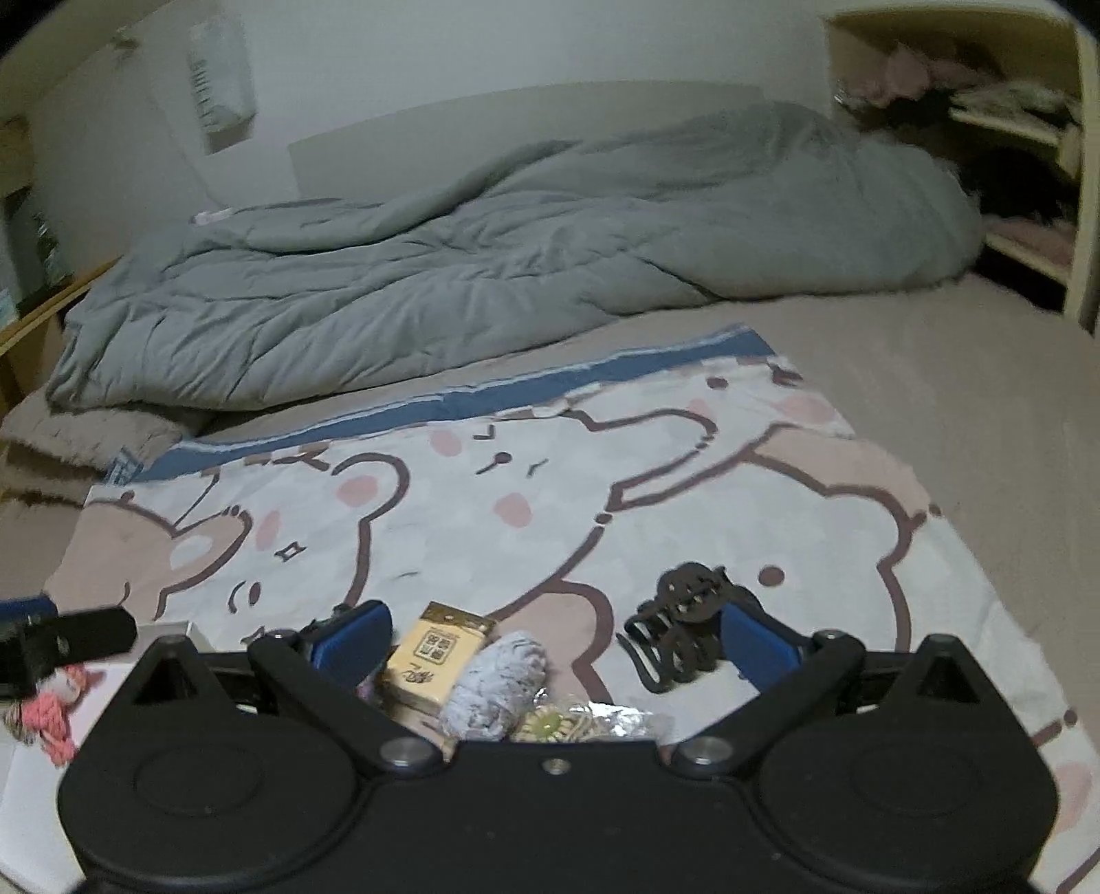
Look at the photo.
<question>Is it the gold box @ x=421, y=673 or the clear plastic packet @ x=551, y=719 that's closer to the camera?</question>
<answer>The clear plastic packet.</answer>
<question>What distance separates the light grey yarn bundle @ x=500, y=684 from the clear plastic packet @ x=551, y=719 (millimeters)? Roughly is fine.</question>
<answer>37 millimetres.</answer>
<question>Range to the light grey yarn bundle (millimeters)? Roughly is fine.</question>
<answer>273 millimetres.</answer>
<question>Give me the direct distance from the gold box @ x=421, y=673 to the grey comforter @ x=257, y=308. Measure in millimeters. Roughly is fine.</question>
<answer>682 millimetres.</answer>
